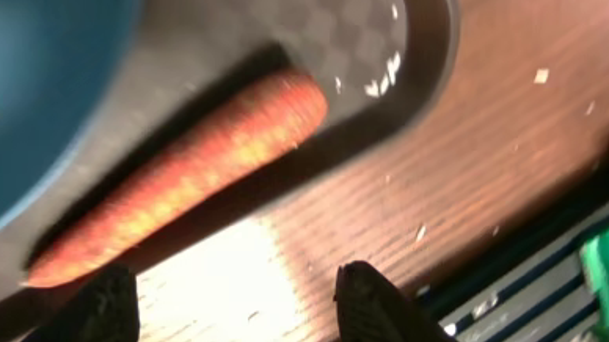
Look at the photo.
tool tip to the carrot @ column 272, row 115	9.2 cm
